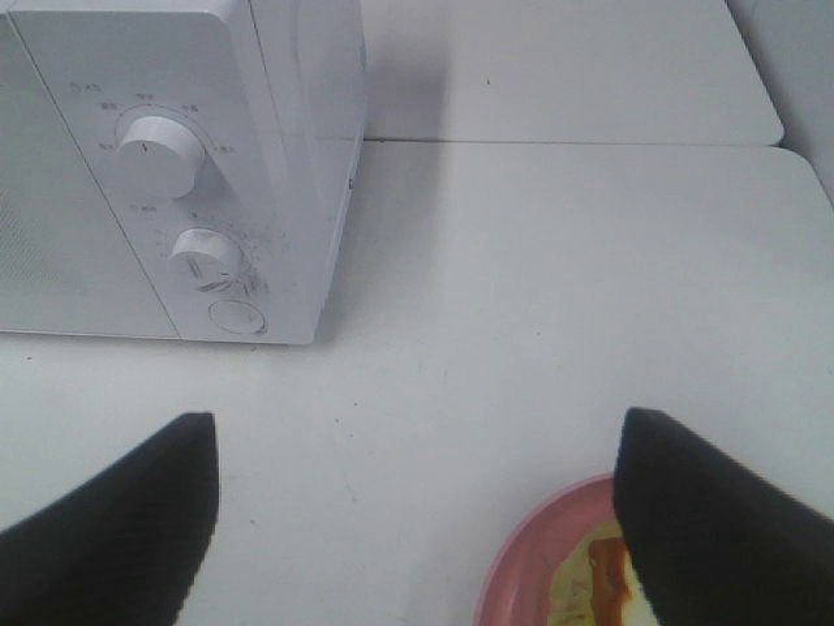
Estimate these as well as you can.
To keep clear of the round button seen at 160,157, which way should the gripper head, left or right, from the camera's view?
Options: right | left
right
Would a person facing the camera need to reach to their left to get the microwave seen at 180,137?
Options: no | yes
no
